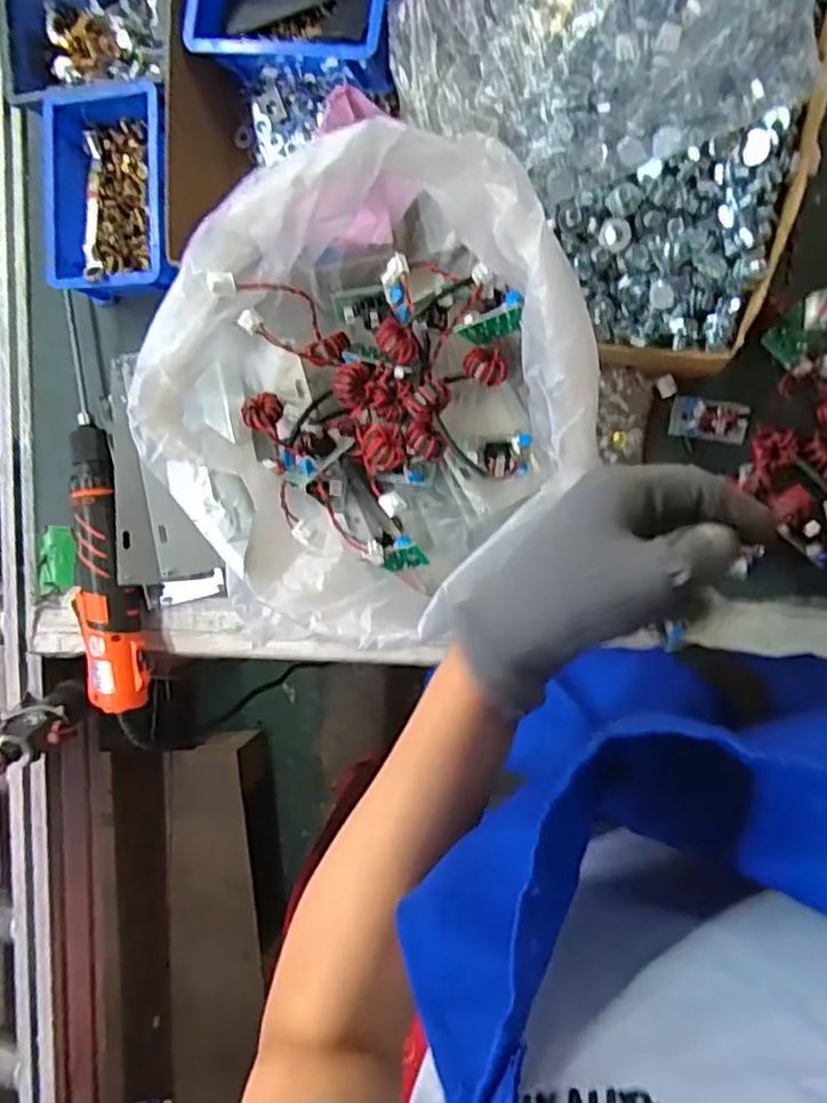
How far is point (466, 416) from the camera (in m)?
0.376
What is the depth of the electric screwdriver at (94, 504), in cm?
59.0
